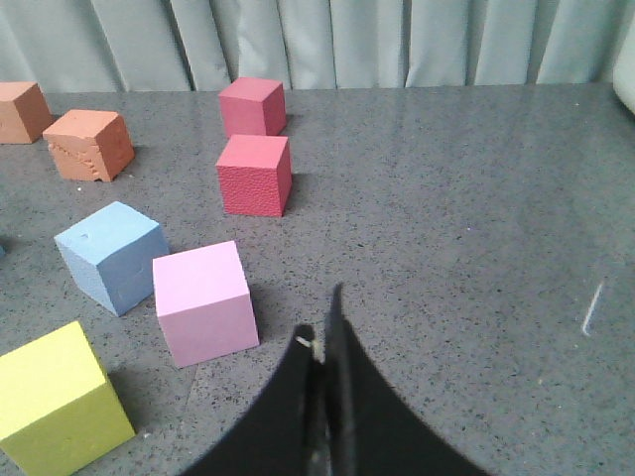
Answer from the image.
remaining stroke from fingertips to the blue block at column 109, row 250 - 25.0 cm
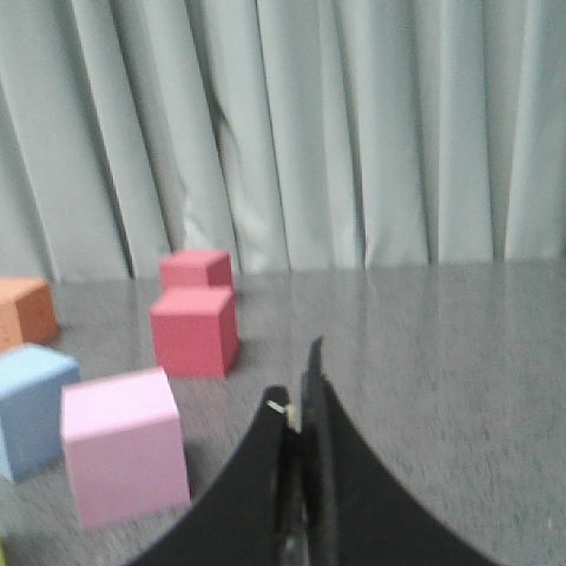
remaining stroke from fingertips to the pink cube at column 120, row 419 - 17.8 cm
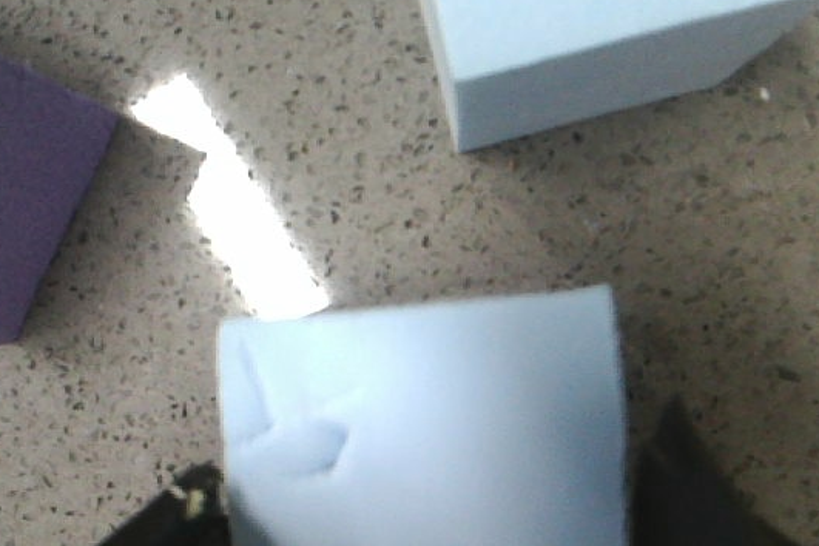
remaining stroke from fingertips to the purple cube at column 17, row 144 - 4.8 cm
